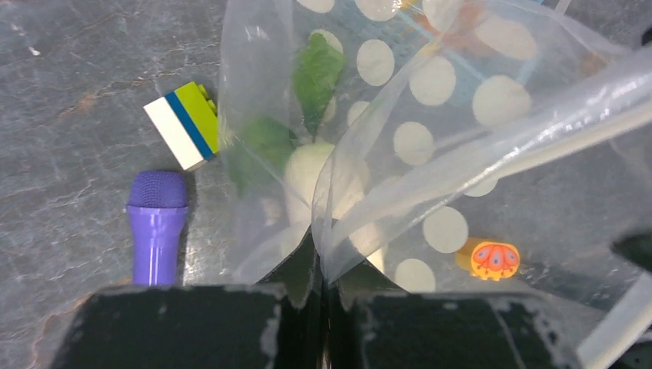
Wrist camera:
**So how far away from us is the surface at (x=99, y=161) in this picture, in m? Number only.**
0.301

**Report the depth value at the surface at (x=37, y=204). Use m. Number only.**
0.290

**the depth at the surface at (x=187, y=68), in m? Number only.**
0.319

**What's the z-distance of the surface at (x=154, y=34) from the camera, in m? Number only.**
0.312

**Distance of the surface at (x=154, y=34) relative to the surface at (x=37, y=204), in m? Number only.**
0.185

